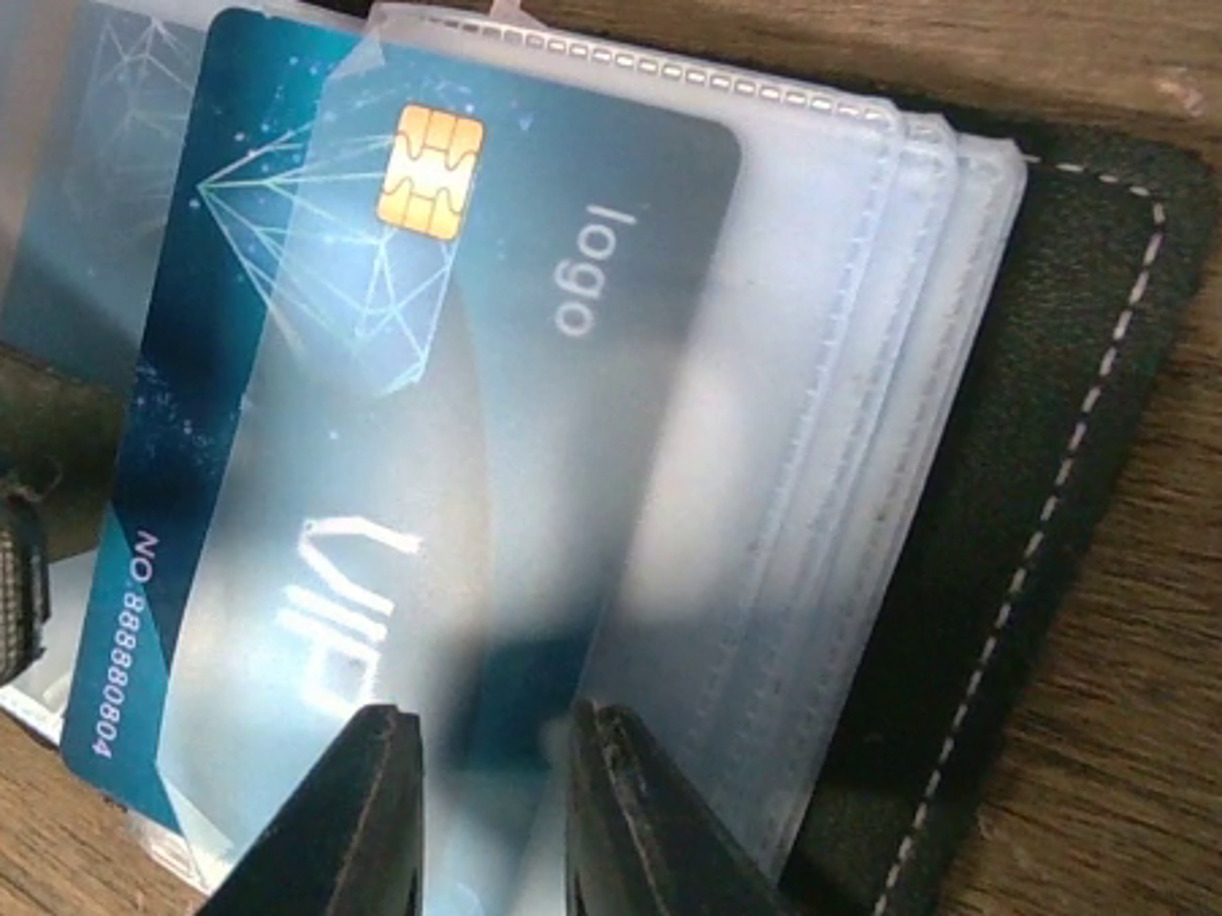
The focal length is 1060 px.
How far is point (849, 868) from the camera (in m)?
0.087
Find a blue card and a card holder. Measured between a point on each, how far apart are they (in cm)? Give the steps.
Blue card: at (437, 266), depth: about 9.6 cm
Card holder: at (1117, 215), depth: about 7.9 cm
Difference in the image plane: about 5.2 cm
Depth difference = 9.6 - 7.9 = 1.7 cm
Straight-line distance = sqrt(difference in the image plane^2 + depth difference^2) = sqrt(5.2^2 + 1.7^2) = 5.5 cm
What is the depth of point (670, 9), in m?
0.104
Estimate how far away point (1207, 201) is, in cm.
7.9
